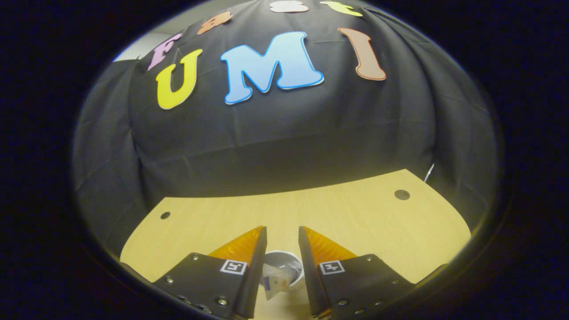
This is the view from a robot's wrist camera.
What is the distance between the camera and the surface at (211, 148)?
0.471 metres.
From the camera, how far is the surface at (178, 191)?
0.549 metres.
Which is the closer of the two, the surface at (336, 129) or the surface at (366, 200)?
The surface at (366, 200).
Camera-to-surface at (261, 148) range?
0.466 metres.
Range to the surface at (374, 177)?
0.466 metres.
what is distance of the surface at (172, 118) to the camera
0.430 metres.
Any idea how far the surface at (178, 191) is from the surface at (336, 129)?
0.765 metres.
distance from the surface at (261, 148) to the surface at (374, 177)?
0.434 metres.
